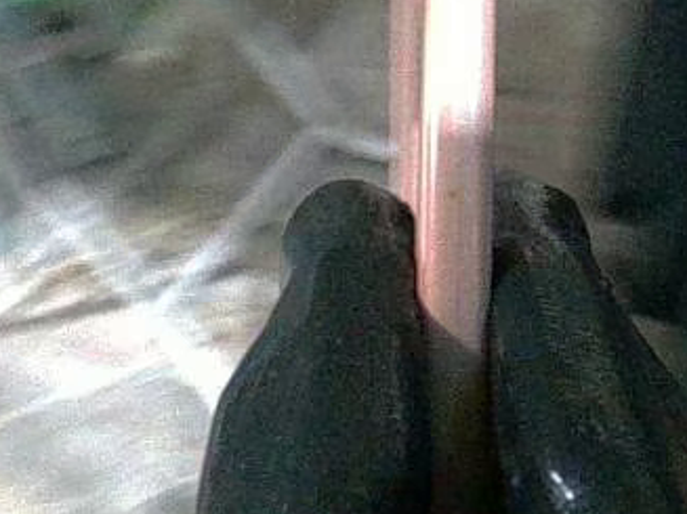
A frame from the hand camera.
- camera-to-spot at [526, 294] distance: 70 millimeters
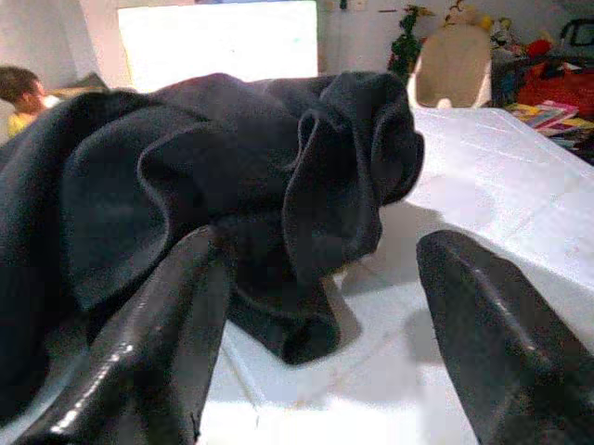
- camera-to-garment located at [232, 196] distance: 194 millimeters
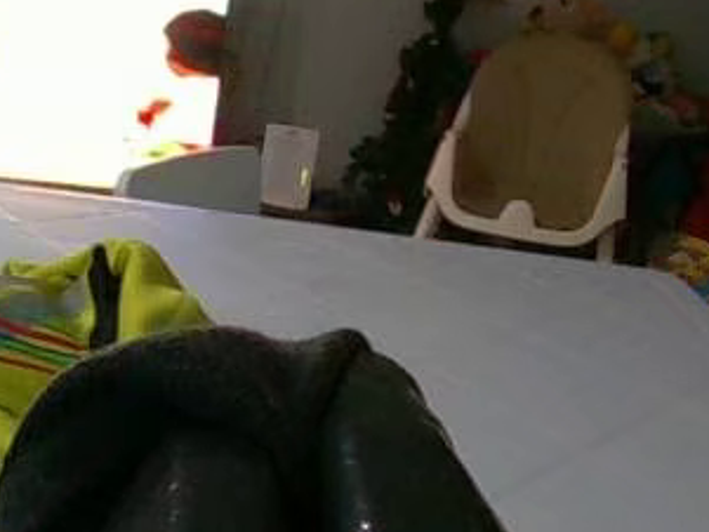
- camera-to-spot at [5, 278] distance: 373 millimeters
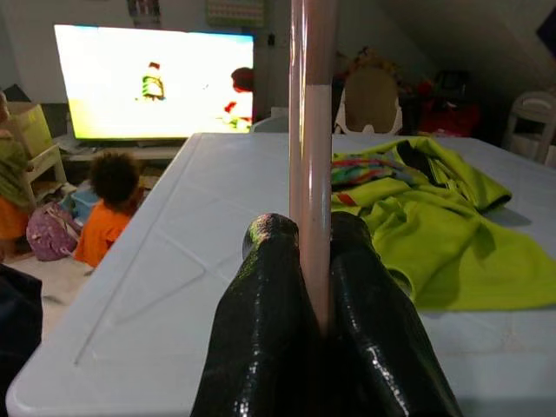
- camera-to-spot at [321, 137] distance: 74 millimeters
